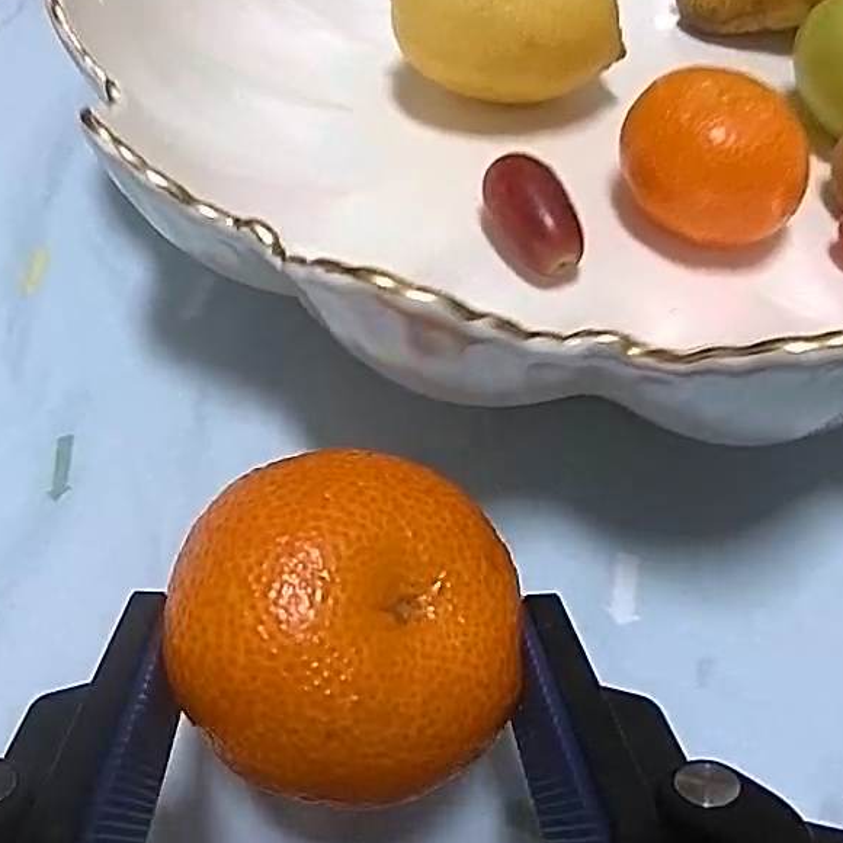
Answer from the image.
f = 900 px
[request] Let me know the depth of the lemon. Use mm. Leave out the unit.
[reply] 207
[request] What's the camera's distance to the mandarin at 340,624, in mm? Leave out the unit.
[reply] 97
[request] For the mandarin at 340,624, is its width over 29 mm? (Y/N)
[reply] Y
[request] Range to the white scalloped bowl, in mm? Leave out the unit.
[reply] 230
